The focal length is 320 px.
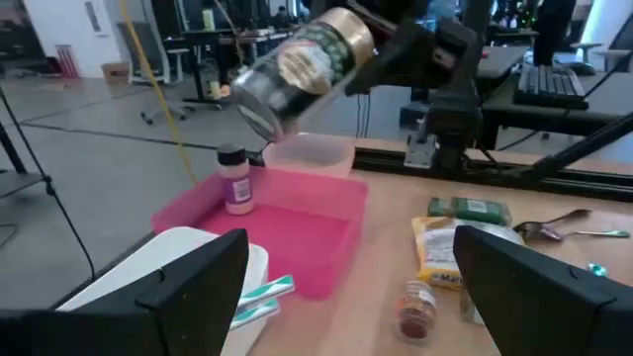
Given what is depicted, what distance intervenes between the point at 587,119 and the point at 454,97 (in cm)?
39.5

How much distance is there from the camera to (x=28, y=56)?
5.544m

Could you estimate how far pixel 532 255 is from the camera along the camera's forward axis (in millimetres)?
80

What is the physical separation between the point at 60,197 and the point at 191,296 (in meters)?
2.899

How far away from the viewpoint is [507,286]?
0.264ft

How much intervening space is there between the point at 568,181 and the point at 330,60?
21.63 inches

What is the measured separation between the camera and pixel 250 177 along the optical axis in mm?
545

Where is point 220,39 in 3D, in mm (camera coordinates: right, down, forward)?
(-1227, -1761, 3950)

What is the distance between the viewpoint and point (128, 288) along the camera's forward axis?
6.6 centimetres

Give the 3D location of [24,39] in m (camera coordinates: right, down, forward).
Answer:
(-5.048, -2.433, 5.442)

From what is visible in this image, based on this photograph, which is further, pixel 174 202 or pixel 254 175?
pixel 254 175

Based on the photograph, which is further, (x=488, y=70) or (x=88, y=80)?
(x=88, y=80)

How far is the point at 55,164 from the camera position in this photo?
2.825 m

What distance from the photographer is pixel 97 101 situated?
480.9cm

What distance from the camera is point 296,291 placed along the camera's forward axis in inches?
14.71

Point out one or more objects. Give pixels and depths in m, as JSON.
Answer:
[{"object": "jar", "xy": [296, 68], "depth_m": 0.229}, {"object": "small pink-filled shaker", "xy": [234, 180], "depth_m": 0.501}, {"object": "pink bin", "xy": [326, 242], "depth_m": 0.462}]

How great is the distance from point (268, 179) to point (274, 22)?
16.183ft

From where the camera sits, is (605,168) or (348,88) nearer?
(348,88)
